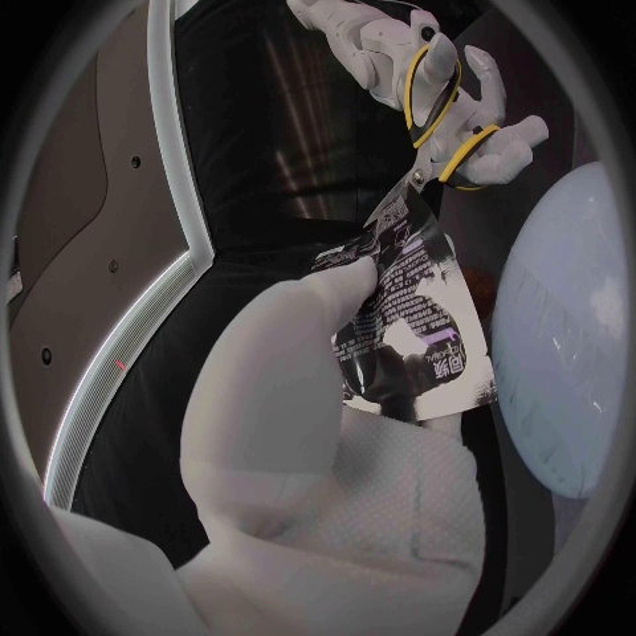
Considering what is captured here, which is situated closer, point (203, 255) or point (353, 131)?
point (353, 131)

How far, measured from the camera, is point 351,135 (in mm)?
787

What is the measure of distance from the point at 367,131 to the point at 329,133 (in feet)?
0.729

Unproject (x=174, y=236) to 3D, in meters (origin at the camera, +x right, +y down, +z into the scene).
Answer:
(-1.084, -0.497, 1.025)

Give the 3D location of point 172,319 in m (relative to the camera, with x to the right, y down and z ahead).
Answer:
(-1.110, 0.003, 1.091)

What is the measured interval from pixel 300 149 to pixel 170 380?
134.1 centimetres

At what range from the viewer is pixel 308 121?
2.632 ft

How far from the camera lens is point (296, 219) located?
1175mm

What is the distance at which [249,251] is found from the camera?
1.390 metres

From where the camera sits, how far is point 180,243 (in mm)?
1101

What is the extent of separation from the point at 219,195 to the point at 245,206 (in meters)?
0.249

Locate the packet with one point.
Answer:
(414, 333)

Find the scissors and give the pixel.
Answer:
(419, 178)

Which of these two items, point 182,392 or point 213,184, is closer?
point 182,392

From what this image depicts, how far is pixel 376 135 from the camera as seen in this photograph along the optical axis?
0.732m

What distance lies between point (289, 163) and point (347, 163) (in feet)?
1.228

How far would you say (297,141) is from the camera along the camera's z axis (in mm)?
884

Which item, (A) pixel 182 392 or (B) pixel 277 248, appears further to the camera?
(B) pixel 277 248

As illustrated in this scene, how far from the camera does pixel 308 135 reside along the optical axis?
853 mm
